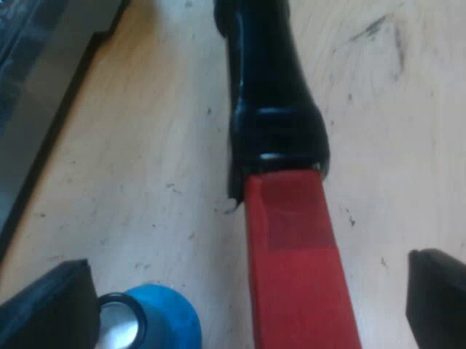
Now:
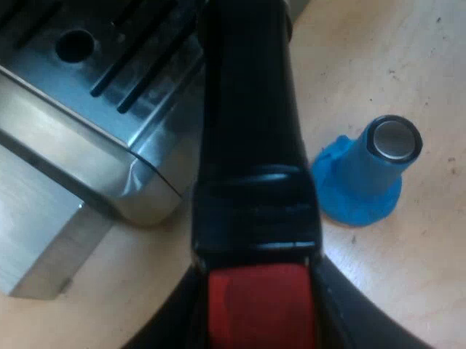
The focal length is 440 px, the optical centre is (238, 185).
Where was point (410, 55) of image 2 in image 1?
[186, 160]
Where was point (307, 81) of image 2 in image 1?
[77, 227]
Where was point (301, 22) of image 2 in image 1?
[58, 160]
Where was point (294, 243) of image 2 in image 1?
moved
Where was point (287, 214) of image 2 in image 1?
moved
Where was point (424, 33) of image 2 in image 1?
[196, 131]
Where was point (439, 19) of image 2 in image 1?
[209, 110]
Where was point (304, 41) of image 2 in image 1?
[66, 181]
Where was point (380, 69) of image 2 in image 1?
[157, 186]
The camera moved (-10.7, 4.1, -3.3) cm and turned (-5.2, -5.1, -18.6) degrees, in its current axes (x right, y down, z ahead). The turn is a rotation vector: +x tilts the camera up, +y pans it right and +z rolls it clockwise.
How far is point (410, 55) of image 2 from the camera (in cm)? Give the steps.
Same point in image 1: (186, 160)
Lens distortion: small
Without the rotation = (186, 160) rotated by (5.2, 5.1, 18.6) degrees = (242, 111)
Disparity in x = 242 − 410 = -168 px
Pixels from centre = 242 − 238 = 4 px
Depth = (focal length × move right − pixels from centre × move ahead) ÷ disparity = (440 × (-10.7) − 4 × (-3.3)) ÷ (-168) = (-4708 − (-13.2)) ÷ (-168) = -4694.8 ÷ (-168) = 27.9 cm
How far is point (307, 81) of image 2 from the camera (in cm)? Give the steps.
Same point in image 1: (77, 227)
Lens distortion: small
Without the rotation = (77, 227) rotated by (5.2, 5.1, 18.6) degrees = (121, 141)
Disparity in x = 121 − 307 = -186 px
Pixels from centre = 121 − 238 = -117 px
Depth = (focal length × move right − pixels from centre × move ahead) ÷ disparity = (440 × (-10.7) − (-117) × (-3.3)) ÷ (-186) = (-4708 − 386.1) ÷ (-186) = -5094.1 ÷ (-186) = 27.4 cm
